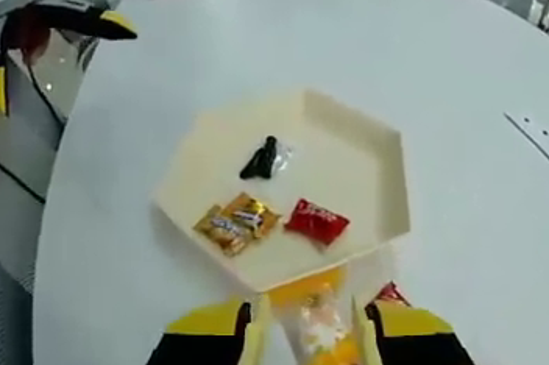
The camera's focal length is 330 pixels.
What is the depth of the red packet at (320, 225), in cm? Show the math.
Physical size ≈ 4.2 cm
Edge pixels: (292, 213), (341, 234)
Size in pixels = √((341 - 292)² + (234 - 213)²) = 53 px
Depth = focal length × physical size / size in pixels = 330 × 4.2 / 53 = 26.2 cm
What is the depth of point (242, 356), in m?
0.07
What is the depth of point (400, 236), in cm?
22.4
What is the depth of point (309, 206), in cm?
25.9
